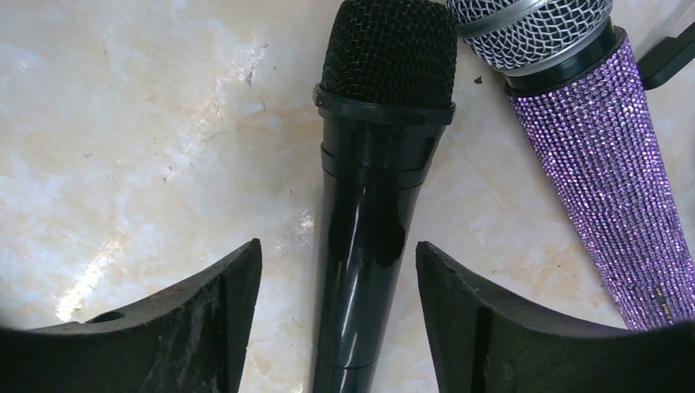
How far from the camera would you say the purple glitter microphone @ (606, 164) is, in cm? 13.2 centimetres
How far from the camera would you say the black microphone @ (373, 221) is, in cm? 12.1 centimetres
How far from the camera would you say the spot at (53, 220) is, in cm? 15.5 centimetres
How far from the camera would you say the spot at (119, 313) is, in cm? 7.6 centimetres
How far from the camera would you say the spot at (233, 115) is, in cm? 14.7 centimetres
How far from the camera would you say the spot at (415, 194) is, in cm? 12.5 centimetres
